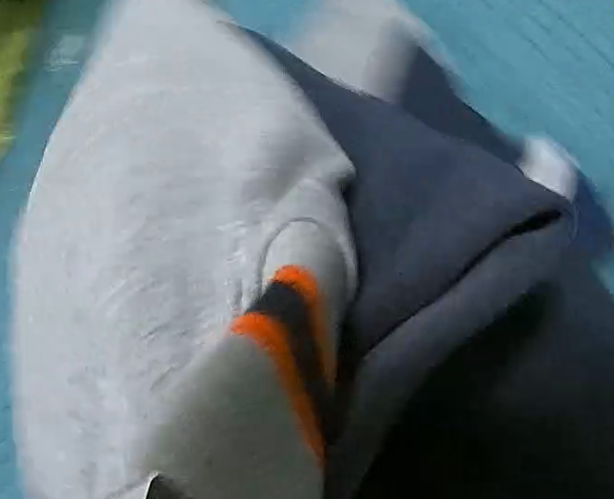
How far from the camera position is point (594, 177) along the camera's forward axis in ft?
0.47

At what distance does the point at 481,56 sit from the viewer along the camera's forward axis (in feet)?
0.59

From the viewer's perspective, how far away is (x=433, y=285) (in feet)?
0.37

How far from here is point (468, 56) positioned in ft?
0.60

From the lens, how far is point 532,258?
0.10 meters

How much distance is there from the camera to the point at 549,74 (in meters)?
0.16

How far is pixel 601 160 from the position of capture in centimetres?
14.4

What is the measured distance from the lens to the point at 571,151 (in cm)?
15.1

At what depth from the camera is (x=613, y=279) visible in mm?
132
